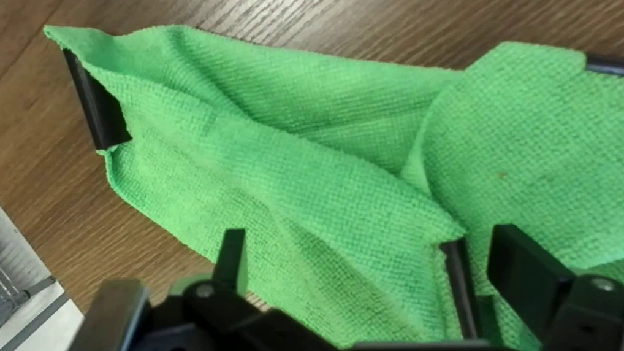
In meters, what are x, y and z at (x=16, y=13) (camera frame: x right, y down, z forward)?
(-0.147, -0.081, 0.222)

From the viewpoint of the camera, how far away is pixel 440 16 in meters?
0.168

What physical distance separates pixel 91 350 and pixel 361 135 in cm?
12.9

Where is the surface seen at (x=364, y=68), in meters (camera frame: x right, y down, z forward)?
(0.020, -0.041, 0.177)

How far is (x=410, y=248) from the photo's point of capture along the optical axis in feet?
0.559

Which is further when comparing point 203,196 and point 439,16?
point 203,196

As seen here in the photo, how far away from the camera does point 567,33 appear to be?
15.8cm

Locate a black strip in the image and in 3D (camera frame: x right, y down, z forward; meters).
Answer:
(460,289), at (0.055, 0.043, 0.169)

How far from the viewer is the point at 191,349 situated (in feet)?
0.338

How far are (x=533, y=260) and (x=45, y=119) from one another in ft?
0.764

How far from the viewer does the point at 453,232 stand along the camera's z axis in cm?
16.7

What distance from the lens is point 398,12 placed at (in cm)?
17.2

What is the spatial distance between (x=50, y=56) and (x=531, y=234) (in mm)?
231

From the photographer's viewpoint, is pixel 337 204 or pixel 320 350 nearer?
pixel 320 350

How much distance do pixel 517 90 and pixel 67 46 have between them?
17.8 centimetres

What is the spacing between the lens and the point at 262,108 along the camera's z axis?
195 mm

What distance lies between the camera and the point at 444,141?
17.2 centimetres

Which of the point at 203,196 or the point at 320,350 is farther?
the point at 203,196
